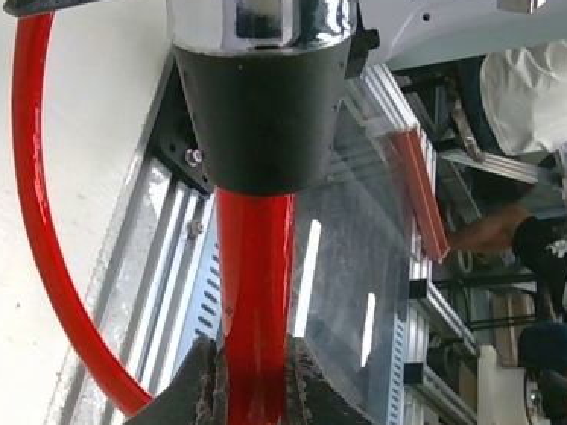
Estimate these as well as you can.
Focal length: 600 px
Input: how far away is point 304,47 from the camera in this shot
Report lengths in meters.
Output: 0.086 meters
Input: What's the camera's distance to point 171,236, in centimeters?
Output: 44.1 centimeters
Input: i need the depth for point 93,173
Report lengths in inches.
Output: 15.2 inches
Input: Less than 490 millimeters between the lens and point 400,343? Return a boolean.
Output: false
